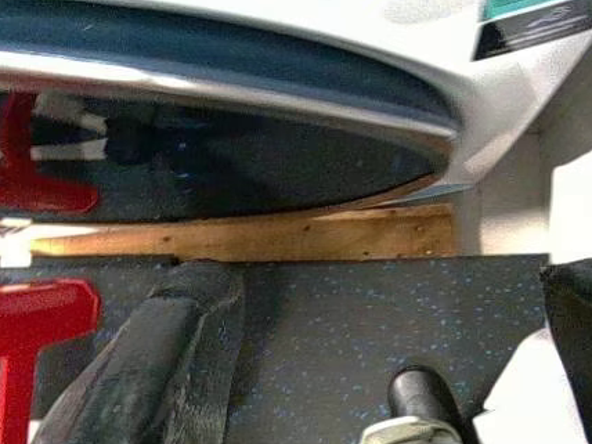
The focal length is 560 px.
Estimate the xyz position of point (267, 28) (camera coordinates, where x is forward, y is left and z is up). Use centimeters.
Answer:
(18.6, 0.9, 6.3)

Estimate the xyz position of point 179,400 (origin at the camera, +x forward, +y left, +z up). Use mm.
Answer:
(63, 13, -20)

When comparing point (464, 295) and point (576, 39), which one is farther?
point (464, 295)

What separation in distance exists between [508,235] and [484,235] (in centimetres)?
3.2

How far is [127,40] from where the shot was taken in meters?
0.169

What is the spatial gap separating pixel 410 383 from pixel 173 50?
50.5cm

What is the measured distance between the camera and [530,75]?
26.0 cm

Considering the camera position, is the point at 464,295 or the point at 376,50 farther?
the point at 464,295

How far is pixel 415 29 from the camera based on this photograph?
0.196 metres

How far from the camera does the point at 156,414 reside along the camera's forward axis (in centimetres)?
6.0

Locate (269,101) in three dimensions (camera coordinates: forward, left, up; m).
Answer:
(0.179, 0.008, 0.038)

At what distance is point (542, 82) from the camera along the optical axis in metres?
0.273

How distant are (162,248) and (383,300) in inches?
12.04

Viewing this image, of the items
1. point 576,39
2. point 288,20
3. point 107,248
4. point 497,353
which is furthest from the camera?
point 107,248

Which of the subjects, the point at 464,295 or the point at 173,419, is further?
the point at 464,295

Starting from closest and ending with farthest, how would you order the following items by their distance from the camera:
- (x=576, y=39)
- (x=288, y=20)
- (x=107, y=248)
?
1. (x=288, y=20)
2. (x=576, y=39)
3. (x=107, y=248)

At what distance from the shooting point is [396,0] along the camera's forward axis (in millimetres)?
177

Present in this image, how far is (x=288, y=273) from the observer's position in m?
0.660

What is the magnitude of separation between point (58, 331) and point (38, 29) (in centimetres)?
53.4

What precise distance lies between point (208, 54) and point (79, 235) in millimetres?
640

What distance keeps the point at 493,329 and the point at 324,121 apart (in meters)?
0.479

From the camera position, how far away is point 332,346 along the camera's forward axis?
2.089 ft

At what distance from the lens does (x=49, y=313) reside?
24.33 inches
